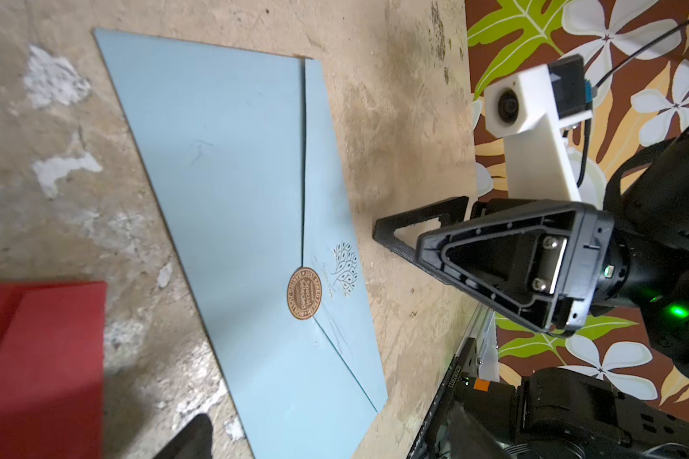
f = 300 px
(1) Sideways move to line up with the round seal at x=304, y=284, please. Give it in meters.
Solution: Maybe 0.017 meters left.
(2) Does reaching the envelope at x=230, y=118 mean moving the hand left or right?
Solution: Easy: left.
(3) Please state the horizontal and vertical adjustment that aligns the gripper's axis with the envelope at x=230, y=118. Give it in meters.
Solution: Shift 0.044 meters left and 0.081 meters up.
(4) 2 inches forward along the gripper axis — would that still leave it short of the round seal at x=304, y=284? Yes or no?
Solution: Yes
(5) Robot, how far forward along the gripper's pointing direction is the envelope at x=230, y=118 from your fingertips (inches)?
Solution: 3.0 inches ahead.
